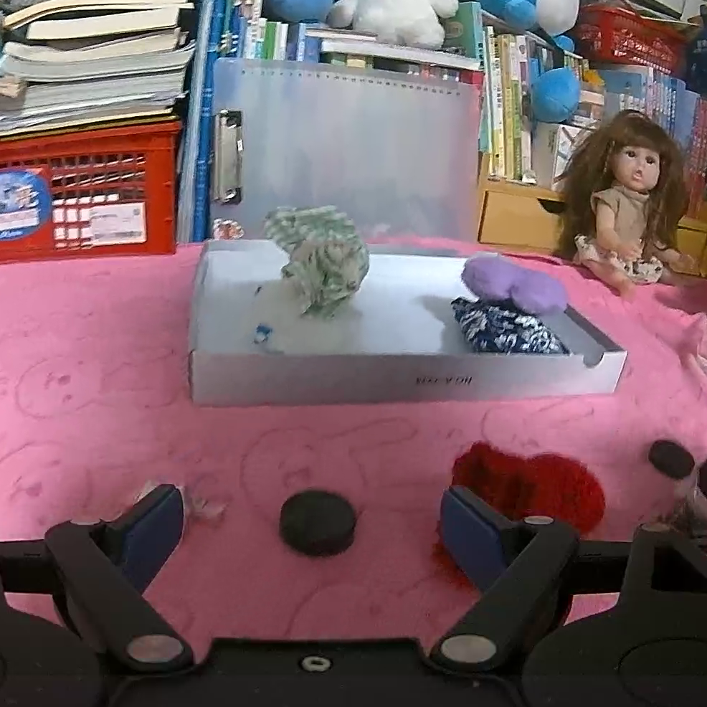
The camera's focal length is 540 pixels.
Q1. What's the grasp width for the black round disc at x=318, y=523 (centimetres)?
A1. Around 3.3 cm, I'd say.

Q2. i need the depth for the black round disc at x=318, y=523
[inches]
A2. 8.7 in or so.

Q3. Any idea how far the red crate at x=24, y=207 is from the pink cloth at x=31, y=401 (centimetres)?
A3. 31.5 cm or so.

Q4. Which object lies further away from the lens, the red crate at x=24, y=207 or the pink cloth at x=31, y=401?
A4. Looks like the red crate.

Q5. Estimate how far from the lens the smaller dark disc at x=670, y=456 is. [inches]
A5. It's about 11.1 in away.

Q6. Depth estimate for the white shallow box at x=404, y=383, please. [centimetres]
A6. 31.6 cm, roughly.

